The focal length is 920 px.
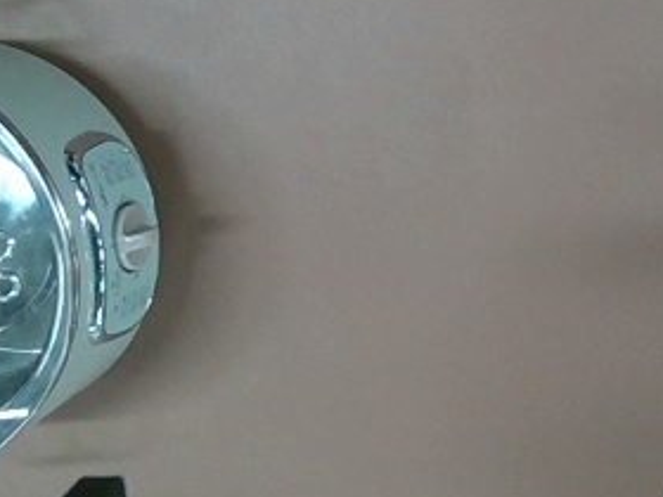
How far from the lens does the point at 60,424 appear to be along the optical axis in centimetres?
69.0

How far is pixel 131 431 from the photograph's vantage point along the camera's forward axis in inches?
26.81

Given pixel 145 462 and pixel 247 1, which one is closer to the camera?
pixel 247 1

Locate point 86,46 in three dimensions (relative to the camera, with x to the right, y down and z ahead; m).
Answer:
(-0.160, -0.135, 0.625)

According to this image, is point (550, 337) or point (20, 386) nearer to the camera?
point (20, 386)

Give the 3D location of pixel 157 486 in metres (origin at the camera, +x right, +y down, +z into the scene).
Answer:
(-0.121, 0.168, 0.687)

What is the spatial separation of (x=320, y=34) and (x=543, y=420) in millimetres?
300

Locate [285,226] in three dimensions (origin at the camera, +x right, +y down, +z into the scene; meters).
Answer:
(-0.029, -0.016, 0.627)

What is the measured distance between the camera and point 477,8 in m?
0.573

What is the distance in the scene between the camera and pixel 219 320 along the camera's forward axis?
0.651m

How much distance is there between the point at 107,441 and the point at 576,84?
0.411m

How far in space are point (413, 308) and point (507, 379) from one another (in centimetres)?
8.1

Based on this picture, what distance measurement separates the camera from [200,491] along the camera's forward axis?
0.682m

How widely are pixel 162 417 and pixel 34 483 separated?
0.110m

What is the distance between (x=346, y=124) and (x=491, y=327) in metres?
0.167

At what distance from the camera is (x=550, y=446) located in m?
0.628

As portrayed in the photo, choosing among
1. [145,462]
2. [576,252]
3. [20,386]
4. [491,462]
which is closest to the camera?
[20,386]

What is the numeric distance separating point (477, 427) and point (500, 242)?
0.131 meters

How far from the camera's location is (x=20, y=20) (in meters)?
0.629

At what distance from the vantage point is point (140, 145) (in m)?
0.634

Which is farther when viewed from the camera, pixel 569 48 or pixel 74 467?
pixel 74 467

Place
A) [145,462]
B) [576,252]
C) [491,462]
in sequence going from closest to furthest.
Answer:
1. [576,252]
2. [491,462]
3. [145,462]

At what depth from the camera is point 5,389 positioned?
562 mm
